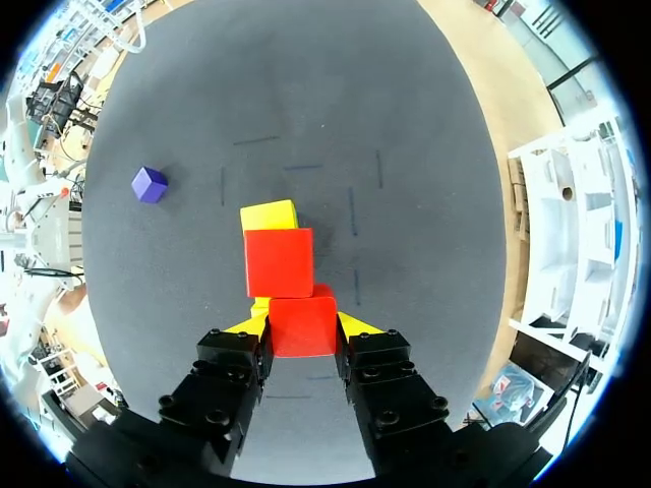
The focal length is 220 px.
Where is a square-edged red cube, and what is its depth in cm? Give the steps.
Position in the image: (279, 256)
Edge pixels: (278, 230), (280, 297)
Span in pixels = sqrt((280 - 278)^2 + (297 - 230)^2) = 67 px
Real span ≈ 2.9 cm
Depth = focal length * real span / span in pixels = 220 * 2.9 / 67 = 9.5 cm
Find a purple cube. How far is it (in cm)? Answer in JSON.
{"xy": [150, 182], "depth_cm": 18.1}
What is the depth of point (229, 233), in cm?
20.9
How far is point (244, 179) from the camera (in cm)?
20.7
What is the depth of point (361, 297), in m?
0.205
